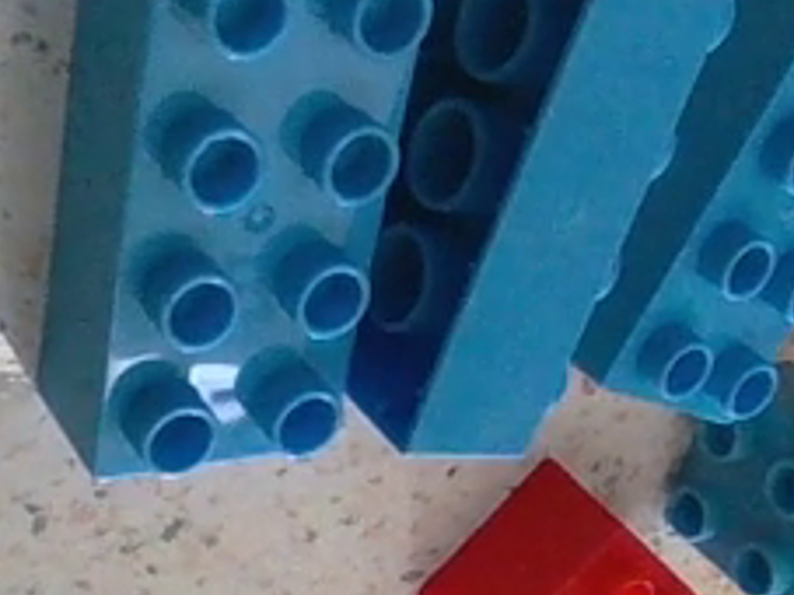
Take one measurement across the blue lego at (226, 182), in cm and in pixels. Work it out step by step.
True span ≈ 3.5 cm
Endpoints: (63, 166), (383, 198)
Span in the image = √((383 − 63)² + (198 − 166)²) = 322 px
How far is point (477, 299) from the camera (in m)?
0.149
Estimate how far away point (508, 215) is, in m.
0.145
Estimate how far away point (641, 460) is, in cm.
23.1
